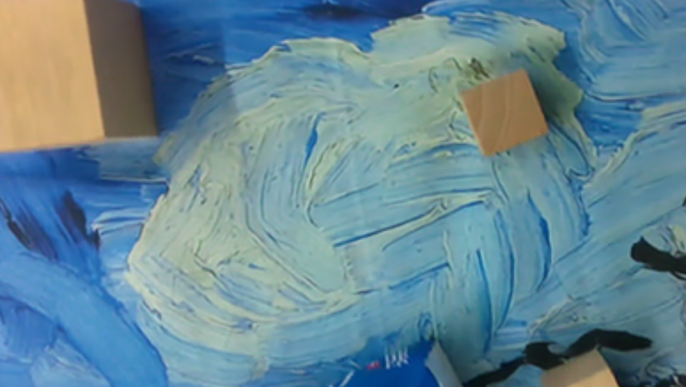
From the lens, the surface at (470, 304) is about thirty-seven centimetres away.
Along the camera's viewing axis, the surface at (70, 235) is thirty-nine centimetres out.
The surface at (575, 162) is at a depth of thirty-six centimetres.
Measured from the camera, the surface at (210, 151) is thirty-eight centimetres away.
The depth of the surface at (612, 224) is thirty-six centimetres.
